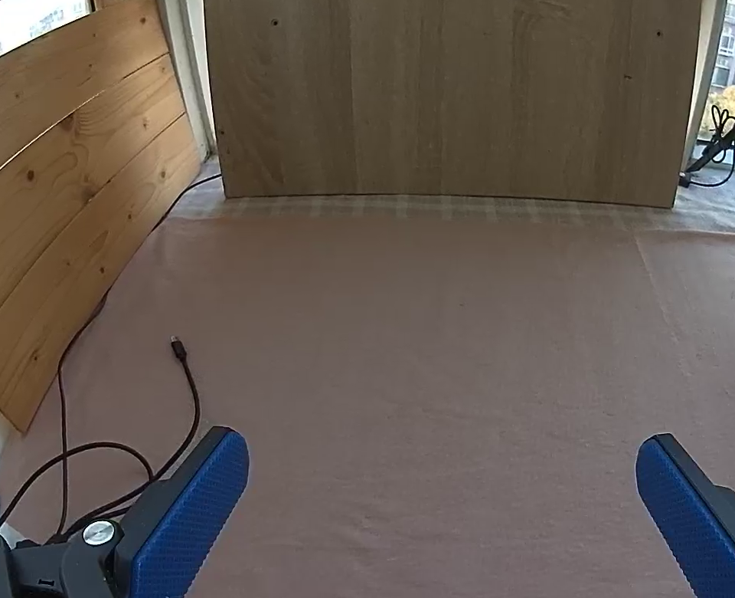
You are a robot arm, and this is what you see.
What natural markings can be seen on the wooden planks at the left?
The planks show wood grain with dark round knots.
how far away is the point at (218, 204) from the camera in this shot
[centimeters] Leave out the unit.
62.6
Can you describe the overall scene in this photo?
A gripper with two blue-padded fingers is open over a surface covered with a plain pinkish-brown cloth. Wooden panels stand at the back and on the left, with bits of window visible behind them. A dark cable lies loosely on the left side, and another dark cable or device sits at the far right.
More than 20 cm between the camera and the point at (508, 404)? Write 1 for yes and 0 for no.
1
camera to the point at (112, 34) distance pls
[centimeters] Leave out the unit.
46.9
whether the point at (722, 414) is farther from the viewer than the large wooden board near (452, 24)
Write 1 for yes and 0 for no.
0
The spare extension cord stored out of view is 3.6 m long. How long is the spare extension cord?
The spare extension cord is 3.6 m long.
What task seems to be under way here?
Unclear; possibly picking up the cable
